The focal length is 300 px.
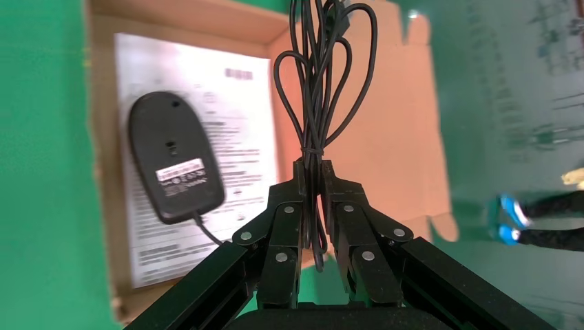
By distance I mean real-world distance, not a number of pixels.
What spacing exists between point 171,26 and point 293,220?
9.92 inches

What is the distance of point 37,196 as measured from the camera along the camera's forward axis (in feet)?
0.69

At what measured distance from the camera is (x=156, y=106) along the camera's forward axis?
24.6cm

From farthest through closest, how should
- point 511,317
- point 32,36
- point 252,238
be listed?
point 32,36, point 252,238, point 511,317

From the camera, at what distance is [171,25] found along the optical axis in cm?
27.4

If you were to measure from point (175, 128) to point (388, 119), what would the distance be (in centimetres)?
22.9

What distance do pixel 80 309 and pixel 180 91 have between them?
19.0 centimetres

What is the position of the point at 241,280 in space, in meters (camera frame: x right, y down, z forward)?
(-0.016, 0.034, 0.092)

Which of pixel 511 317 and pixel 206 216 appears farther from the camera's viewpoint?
pixel 206 216

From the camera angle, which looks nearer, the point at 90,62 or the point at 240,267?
the point at 240,267

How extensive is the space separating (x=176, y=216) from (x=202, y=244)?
0.04m

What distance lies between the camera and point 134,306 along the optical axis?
0.23 m

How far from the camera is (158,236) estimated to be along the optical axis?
0.25 m

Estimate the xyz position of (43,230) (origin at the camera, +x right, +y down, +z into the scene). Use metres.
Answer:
(-0.176, 0.044, 0.209)

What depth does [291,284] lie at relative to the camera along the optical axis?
78mm

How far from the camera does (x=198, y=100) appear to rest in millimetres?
283

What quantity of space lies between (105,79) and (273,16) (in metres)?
0.16

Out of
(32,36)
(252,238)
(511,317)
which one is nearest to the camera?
(511,317)

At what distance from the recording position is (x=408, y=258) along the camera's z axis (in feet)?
0.30

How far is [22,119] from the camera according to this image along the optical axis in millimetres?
207

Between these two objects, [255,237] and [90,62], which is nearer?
[255,237]

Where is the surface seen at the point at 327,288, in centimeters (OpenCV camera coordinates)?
(3.9, 14.0, 34.8)

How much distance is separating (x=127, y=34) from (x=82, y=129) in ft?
0.29
